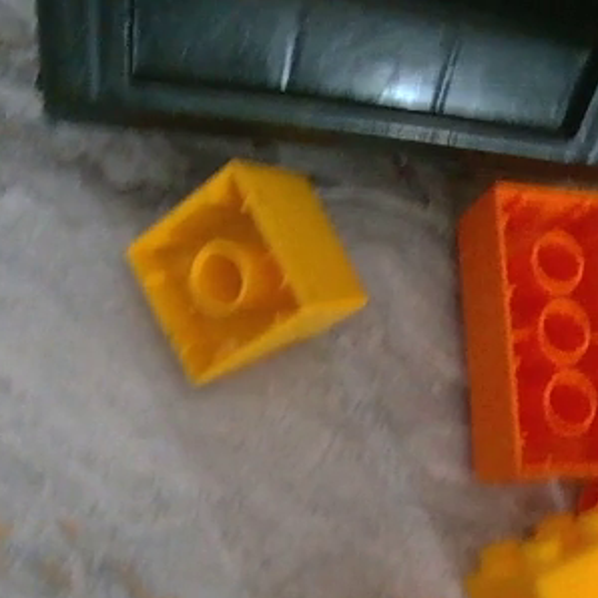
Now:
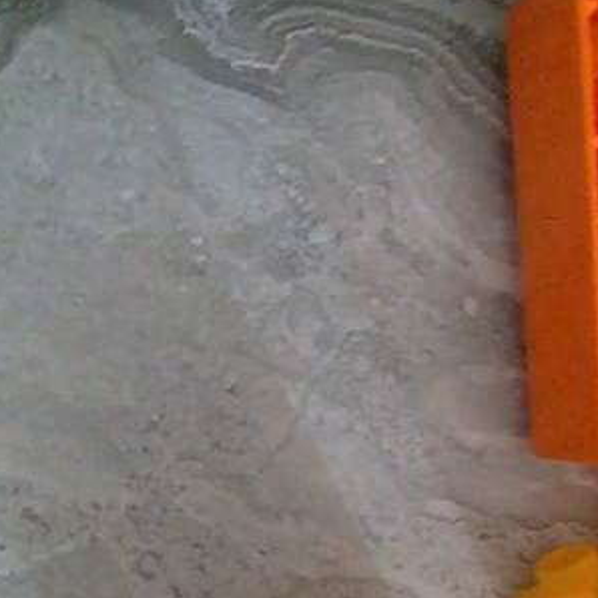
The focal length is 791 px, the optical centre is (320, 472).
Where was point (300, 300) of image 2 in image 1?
[331, 376]
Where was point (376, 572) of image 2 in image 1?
[374, 553]
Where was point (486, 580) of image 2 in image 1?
[447, 565]
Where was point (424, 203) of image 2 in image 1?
[407, 324]
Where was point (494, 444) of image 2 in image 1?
[451, 473]
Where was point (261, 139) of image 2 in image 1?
hidden
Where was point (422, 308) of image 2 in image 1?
[406, 387]
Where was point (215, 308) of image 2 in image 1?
[280, 378]
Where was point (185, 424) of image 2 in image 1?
[258, 448]
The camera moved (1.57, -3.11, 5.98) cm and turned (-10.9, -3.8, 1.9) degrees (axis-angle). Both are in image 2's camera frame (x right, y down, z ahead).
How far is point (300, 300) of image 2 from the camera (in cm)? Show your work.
In image 1: (331, 376)
Lens distortion: small
Corrected for the turn = (331, 376) rotated by (10.9, 3.8, -1.9) degrees = (379, 216)
Shift in y = 216 − 300 = -84 px
Pixels from centre = 216 − 472 = -256 px
Depth = (focal length × move down − pixels from centre × move ahead) / shift = (791 × (-3.11) − (-256) × 5.98) / (-84) = (-2460.01 − (-1530.88)) / (-84) = -929.13 / (-84) = 11.1 cm
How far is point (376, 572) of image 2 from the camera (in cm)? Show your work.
In image 1: (374, 553)
Lens distortion: small
Corrected for the turn = (374, 553) rotated by (10.9, 3.8, -1.9) degrees = (427, 399)
Shift in y = 399 − 572 = -173 px
Pixels from centre = 399 − 472 = -73 px
Depth = (focal length × move down − pixels from centre × move ahead) / shift = (791 × (-3.11) − (-73) × 5.98) / (-173) = (-2460.01 − (-436.54)) / (-173) = -2023.47 / (-173) = 11.7 cm
